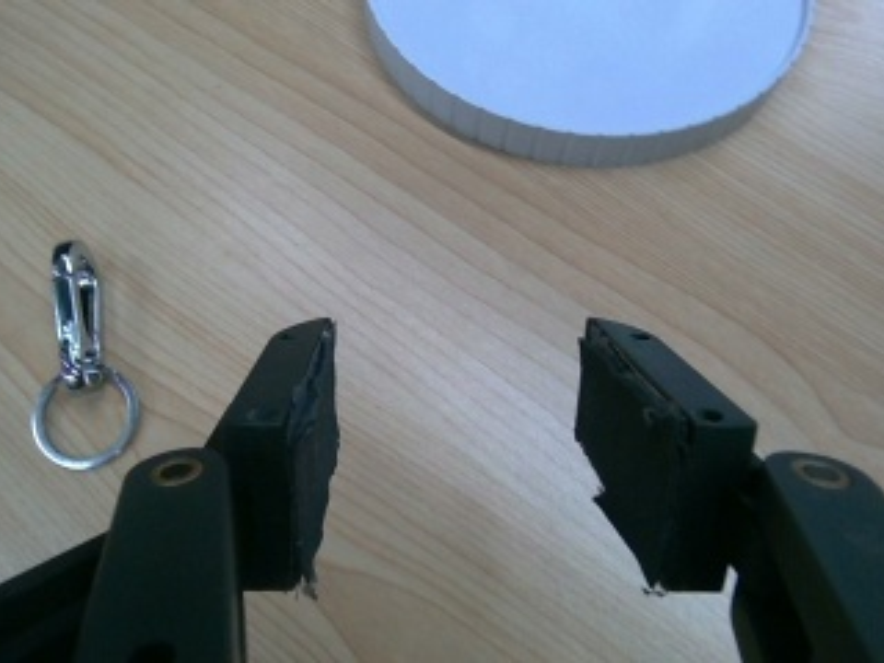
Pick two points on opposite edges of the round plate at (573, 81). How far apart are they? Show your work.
Actual size: about 13.0 cm
Edges: (399, 82), (774, 82)
Size in the image = 774 - 399 = 375 px
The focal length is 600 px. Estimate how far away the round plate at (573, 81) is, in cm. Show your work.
Distance from the camera = focal length * actual size / size in the image = 600 * 13.0 / 375 = 20.8 cm
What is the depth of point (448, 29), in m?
0.217
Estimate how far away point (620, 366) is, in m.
0.088
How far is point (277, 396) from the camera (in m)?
0.078
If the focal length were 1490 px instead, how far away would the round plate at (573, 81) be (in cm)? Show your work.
Distance from the camera = focal length * actual size / size in the image = 1490 * 13.0 / 375 = 51.7 cm
